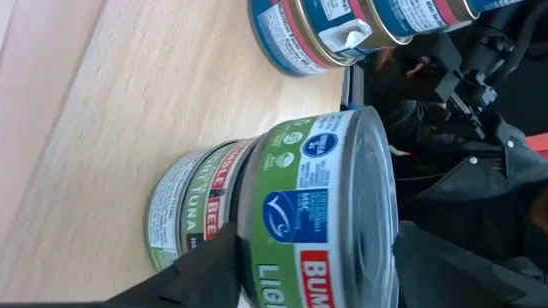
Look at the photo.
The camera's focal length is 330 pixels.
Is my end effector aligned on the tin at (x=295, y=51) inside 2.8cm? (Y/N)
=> N
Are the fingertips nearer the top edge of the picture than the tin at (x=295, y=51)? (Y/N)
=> N
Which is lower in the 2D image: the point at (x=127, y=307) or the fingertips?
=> the point at (x=127, y=307)
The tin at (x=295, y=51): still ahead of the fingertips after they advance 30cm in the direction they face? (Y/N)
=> N
